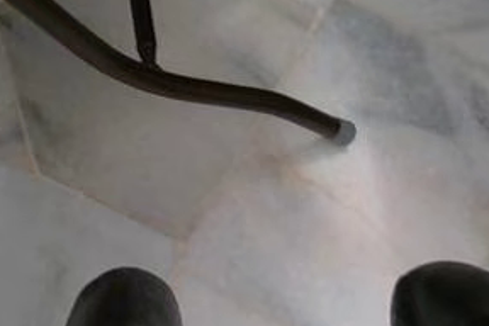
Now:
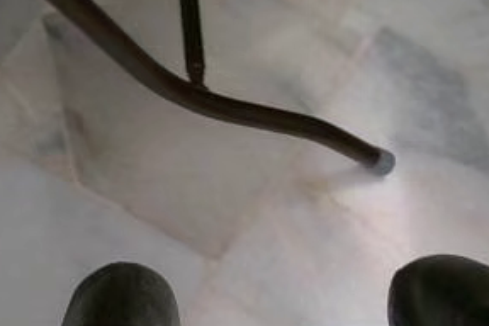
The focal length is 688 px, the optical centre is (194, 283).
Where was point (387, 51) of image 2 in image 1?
[343, 21]
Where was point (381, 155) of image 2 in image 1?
[341, 125]
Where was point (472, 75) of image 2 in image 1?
[429, 40]
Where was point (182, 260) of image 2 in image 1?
[149, 244]
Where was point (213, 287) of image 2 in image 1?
[181, 269]
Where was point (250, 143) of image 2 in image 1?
[210, 121]
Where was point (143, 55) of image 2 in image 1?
[90, 37]
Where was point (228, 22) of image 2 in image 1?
[181, 1]
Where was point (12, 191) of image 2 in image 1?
out of view
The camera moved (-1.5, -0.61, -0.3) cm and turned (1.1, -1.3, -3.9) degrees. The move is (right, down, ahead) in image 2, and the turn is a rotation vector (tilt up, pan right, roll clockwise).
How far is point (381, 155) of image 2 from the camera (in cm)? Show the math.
Match in image 1: (341, 125)
Lens distortion: small
With the camera's turn undone = (341, 125) rotated by (-1.1, 1.3, 3.9) degrees = (367, 149)
Shift in x = 367 − 381 = -14 px
Pixels from centre = 367 − 194 = 173 px
Depth = (focal length × move right − pixels from centre × move ahead) ÷ shift = (688 × (-1.5) − 173 × (-0.3)) ÷ (-14) = (-1032 − (-51.9)) ÷ (-14) = -980.1 ÷ (-14) = 70.0 cm
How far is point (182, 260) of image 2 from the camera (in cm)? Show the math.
Match in image 1: (149, 244)
Lens distortion: small
With the camera's turn undone = (149, 244) rotated by (-1.1, 1.3, 3.9) degrees = (167, 255)
Shift in x = 167 − 182 = -15 px
Pixels from centre = 167 − 194 = -27 px
Depth = (focal length × move right − pixels from centre × move ahead) ÷ shift = (688 × (-1.5) − (-27) × (-0.3)) ÷ (-15) = (-1032 − 8.1) ÷ (-15) = -1040.1 ÷ (-15) = 69.3 cm
